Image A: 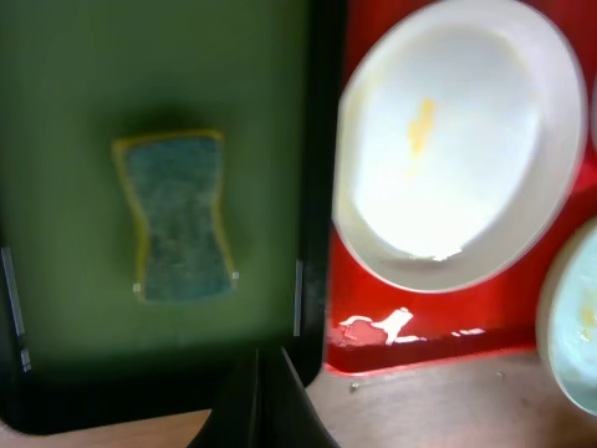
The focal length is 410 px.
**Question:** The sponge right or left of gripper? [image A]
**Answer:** left

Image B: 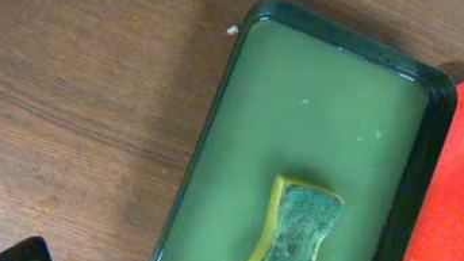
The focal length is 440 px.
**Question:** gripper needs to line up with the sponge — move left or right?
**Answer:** right

